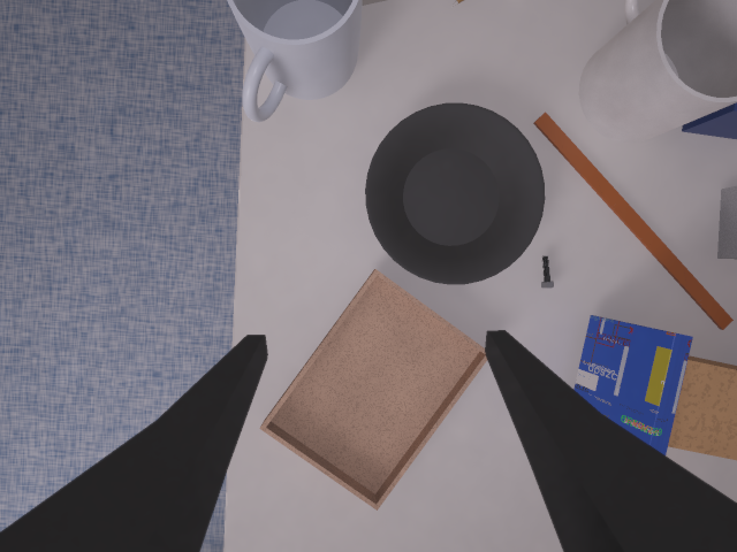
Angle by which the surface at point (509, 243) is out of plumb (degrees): 62
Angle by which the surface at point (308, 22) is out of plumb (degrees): 90
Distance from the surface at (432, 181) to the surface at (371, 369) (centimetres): 16.8
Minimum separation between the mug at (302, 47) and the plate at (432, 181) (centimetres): 5.6
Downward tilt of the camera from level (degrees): 87
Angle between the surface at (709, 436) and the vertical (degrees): 90
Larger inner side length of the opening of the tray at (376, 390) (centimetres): 15.3
